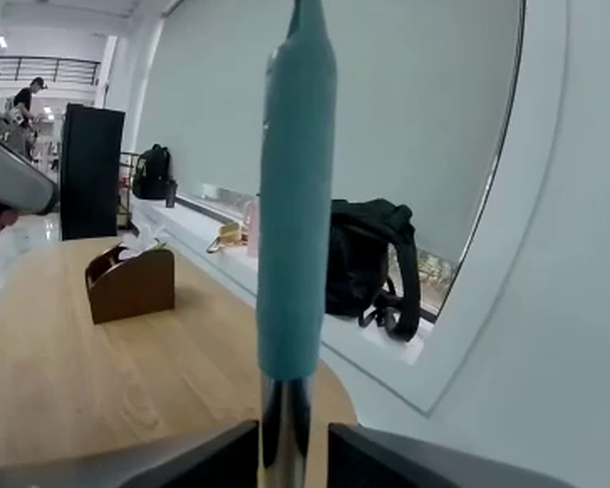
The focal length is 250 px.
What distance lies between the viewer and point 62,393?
0.20 meters

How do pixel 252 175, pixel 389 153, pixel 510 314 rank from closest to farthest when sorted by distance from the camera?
pixel 510 314, pixel 389 153, pixel 252 175

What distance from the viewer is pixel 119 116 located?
1459mm

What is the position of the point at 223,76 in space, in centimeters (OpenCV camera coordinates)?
(-48.5, -106.7, 147.8)

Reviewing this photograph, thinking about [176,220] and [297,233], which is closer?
[297,233]

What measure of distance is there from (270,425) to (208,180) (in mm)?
1710

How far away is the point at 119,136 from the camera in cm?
149.8

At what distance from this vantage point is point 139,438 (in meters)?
0.19

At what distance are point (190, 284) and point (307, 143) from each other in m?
0.58

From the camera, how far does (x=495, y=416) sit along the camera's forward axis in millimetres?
408

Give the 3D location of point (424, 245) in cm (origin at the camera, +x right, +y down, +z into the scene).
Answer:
(37.5, -0.5, 76.8)

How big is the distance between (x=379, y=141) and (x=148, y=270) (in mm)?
799

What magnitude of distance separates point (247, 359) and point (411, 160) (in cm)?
75.6

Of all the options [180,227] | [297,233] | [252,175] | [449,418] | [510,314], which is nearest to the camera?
[297,233]

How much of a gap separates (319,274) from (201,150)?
183.8 cm

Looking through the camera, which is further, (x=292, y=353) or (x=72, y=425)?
(x=72, y=425)

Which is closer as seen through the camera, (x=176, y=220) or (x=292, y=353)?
(x=292, y=353)

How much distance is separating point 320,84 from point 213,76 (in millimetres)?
1925

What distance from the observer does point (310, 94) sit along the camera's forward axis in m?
0.08

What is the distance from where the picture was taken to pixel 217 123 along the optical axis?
152.6 centimetres

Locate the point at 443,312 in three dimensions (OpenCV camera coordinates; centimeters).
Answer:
(31.0, 14.1, 51.3)

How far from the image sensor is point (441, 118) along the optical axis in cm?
72.4

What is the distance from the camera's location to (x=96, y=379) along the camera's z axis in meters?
0.24
